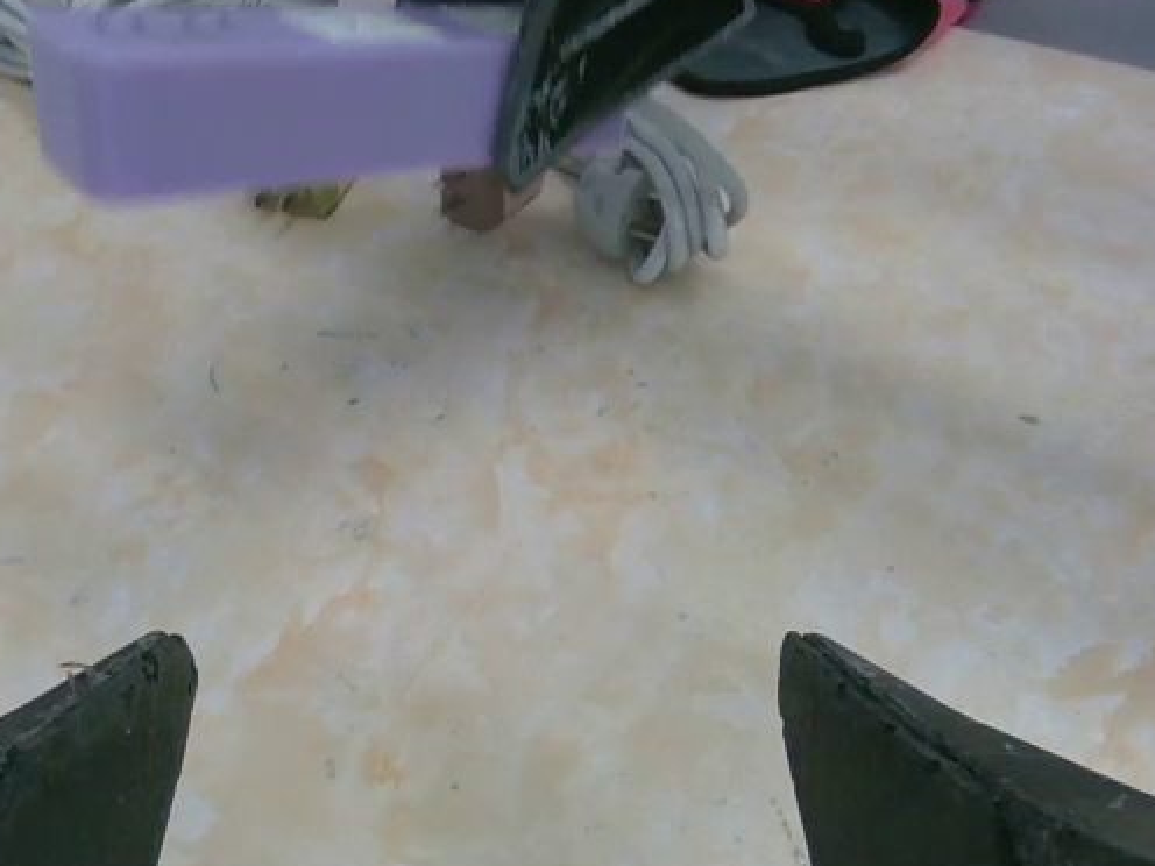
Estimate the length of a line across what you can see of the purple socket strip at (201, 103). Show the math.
Real span ≈ 11.2 cm
Edges: (36, 103), (499, 103)
Span in pixels = 499 - 36 = 463 px
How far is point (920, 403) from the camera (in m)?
0.374
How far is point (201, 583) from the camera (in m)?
0.334
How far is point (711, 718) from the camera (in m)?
0.297
